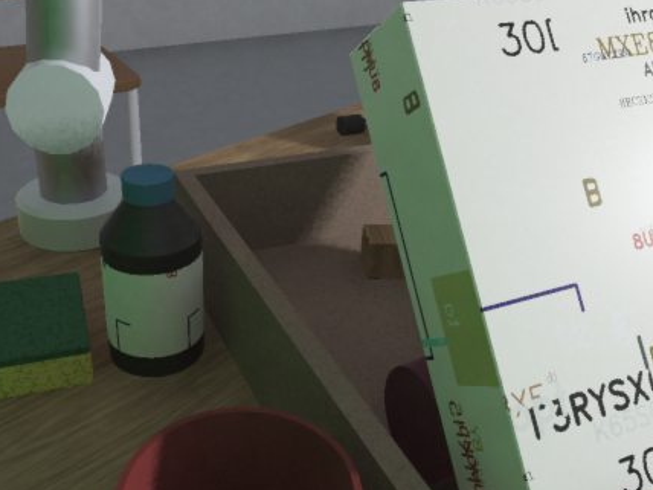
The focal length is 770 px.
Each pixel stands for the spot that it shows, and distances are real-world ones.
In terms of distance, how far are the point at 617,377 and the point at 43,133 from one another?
16.41 inches

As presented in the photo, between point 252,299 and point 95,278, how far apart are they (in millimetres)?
182

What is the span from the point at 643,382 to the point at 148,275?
260 mm

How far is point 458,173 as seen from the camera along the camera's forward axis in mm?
302

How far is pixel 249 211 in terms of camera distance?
1.914 ft

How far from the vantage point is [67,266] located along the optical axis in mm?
573

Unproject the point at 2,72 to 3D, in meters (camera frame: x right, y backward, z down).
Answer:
(-0.793, -1.844, -0.421)

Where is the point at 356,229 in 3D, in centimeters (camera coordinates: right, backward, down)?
(2.5, -63.8, -1.3)

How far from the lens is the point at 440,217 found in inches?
12.18

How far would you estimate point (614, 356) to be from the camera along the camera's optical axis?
315 mm

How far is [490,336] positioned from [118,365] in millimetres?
264

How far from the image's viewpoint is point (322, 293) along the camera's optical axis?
0.55m

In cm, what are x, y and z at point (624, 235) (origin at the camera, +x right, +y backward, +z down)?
(12.6, -32.7, -0.4)

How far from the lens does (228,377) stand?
0.47 m

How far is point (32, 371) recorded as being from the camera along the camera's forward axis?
0.44 meters

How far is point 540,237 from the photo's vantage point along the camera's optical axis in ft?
1.02
